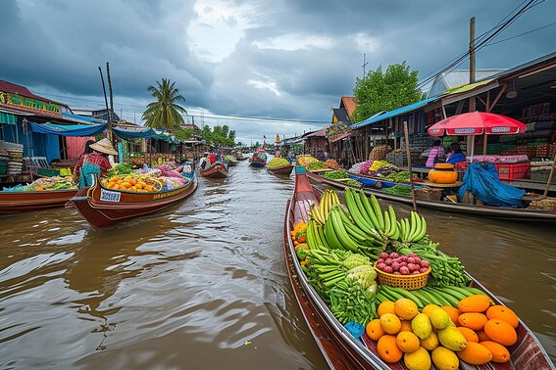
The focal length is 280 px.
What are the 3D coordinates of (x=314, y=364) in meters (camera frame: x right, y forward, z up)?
(0.37, 2.82, -1.86)

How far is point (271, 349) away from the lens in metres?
3.02

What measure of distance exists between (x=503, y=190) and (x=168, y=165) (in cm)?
1537

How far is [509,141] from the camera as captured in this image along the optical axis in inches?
450

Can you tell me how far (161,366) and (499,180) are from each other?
9.17 m

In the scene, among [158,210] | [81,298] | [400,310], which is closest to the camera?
[400,310]

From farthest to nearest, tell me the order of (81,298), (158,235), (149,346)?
1. (158,235)
2. (81,298)
3. (149,346)

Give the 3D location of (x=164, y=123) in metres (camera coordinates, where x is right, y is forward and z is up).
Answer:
(-14.51, 35.11, 7.76)

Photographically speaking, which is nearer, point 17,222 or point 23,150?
point 17,222

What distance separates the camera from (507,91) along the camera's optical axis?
377 inches

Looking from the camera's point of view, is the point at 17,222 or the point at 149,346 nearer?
the point at 149,346

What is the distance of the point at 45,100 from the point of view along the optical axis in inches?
616

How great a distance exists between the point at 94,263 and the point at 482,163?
1041 cm

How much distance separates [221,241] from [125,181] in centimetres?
406

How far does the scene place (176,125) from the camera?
36.7 m

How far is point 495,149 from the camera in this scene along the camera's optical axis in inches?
459

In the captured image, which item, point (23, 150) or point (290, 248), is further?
point (23, 150)

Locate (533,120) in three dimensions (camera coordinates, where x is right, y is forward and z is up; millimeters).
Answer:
(9974, 11015, 2493)

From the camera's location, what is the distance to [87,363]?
2771 millimetres

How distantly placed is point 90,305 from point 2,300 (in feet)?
4.55

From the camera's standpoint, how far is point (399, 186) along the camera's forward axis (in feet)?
34.8

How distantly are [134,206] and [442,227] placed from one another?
8581 mm

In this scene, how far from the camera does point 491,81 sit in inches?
328
